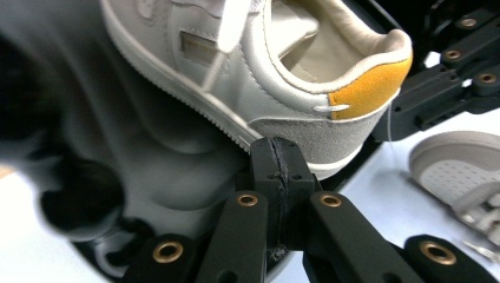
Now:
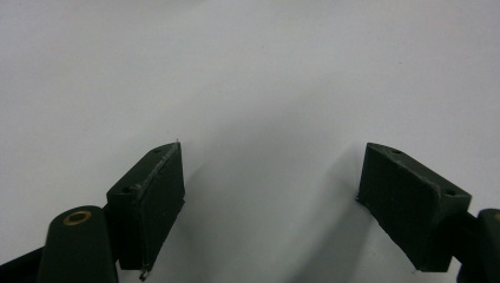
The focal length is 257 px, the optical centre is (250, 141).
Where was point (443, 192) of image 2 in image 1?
on the gripper
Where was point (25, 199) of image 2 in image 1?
out of view
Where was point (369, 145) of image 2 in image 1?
on the gripper
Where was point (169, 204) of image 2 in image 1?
on the gripper
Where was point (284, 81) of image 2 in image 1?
out of view
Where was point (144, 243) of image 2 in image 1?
on the gripper
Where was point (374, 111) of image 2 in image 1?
out of view
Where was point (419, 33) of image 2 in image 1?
out of view
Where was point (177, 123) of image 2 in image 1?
out of view
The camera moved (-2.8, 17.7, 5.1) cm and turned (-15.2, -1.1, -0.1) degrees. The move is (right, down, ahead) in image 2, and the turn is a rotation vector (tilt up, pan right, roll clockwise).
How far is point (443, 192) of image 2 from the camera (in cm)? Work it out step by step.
Same point in image 1: it moves with the camera, so can't triangulate
Depth ≈ 5.8 cm
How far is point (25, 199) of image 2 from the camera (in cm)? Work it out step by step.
Same point in image 1: out of view, so can't triangulate
Depth ≈ 11.2 cm
